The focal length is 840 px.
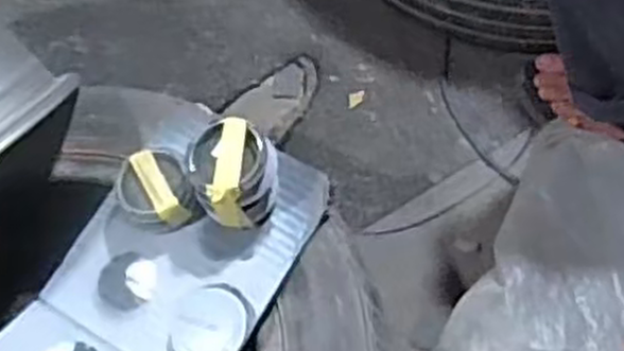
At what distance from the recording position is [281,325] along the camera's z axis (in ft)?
2.143

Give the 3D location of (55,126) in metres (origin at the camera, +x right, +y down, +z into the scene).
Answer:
(-0.235, -0.046, 0.789)

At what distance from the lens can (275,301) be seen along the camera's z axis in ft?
2.157

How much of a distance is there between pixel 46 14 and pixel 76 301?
1.630 ft

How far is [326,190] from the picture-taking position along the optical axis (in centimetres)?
67.8

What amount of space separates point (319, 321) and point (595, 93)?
32.0cm

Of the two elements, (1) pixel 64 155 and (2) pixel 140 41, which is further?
(2) pixel 140 41

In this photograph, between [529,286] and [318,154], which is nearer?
[529,286]

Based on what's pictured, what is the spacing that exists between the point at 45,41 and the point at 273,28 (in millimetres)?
274

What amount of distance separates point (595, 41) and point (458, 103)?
0.302 metres

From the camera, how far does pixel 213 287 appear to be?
25.95 inches

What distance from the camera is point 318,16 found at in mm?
1043

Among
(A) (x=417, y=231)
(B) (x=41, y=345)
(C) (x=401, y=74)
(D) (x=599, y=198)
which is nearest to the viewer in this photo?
(B) (x=41, y=345)

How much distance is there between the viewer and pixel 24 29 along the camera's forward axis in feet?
3.424

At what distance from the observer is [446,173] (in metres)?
0.901

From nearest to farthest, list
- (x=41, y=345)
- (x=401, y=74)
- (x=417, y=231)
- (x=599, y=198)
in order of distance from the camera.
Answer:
(x=41, y=345) → (x=599, y=198) → (x=417, y=231) → (x=401, y=74)

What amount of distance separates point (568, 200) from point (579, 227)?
0.028 meters

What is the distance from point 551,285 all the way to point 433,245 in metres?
0.161

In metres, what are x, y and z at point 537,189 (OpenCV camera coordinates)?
(0.213, 0.013, 0.782)

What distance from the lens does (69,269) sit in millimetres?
705

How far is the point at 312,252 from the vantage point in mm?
667

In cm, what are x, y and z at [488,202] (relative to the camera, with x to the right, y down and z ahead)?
(18.6, 2.8, 87.8)

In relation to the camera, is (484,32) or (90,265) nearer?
(90,265)
